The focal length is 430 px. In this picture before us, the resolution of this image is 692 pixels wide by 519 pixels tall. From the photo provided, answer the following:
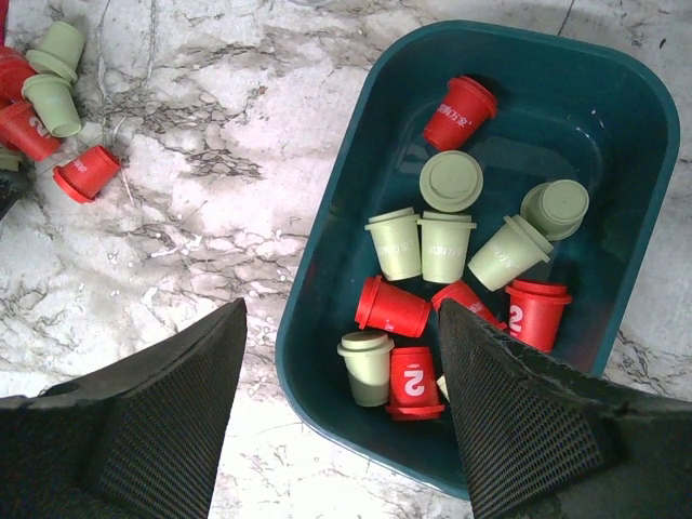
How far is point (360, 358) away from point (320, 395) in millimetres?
33

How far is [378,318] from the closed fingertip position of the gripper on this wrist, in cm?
11.8

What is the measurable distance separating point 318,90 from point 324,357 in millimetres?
197

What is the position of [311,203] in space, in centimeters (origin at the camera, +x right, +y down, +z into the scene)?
(-2.7, -4.3, 31.4)

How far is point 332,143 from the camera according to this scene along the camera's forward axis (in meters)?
0.314

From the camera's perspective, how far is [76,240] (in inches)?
14.08

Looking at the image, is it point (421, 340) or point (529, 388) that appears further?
point (421, 340)

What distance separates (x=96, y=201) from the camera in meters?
0.356

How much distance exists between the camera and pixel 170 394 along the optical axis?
84 millimetres

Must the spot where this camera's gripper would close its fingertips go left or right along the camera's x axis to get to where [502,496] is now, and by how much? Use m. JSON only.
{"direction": "right", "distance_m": 0.038}

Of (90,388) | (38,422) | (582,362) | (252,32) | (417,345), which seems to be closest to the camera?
(38,422)

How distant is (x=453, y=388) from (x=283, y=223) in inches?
8.53

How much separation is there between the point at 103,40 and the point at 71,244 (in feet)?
0.593

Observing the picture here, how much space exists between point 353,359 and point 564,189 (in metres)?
0.158

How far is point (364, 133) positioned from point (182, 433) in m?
0.203

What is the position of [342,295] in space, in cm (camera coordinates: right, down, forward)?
(-0.4, 2.3, 29.5)

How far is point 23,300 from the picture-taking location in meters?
0.365

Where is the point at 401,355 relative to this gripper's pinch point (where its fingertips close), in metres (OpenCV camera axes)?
(0.039, 0.040, 0.115)

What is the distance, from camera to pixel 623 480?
0.179ft

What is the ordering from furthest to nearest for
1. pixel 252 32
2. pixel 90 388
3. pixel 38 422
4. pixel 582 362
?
pixel 252 32
pixel 582 362
pixel 90 388
pixel 38 422

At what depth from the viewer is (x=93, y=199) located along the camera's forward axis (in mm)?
351

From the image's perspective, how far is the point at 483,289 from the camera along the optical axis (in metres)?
0.279

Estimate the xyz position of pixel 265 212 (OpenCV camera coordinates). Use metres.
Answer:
(-0.063, -0.037, 0.321)

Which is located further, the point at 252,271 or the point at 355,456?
the point at 252,271

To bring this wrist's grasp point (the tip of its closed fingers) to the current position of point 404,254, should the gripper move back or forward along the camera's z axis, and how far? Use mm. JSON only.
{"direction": "forward", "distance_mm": 117}

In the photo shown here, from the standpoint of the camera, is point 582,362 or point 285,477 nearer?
point 582,362

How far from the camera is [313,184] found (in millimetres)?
315
